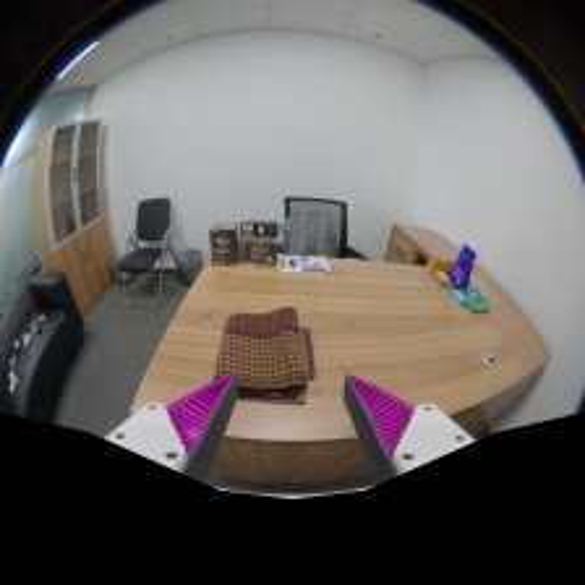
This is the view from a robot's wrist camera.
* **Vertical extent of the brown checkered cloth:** 6.2 cm
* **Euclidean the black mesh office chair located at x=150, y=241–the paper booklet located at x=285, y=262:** 173.8 cm
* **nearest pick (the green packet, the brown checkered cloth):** the brown checkered cloth
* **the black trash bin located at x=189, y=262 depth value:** 187.5 cm
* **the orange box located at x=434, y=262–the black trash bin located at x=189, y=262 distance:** 185.3 cm
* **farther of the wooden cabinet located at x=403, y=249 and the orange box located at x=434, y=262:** the wooden cabinet
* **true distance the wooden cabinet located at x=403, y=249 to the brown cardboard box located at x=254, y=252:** 113.0 cm
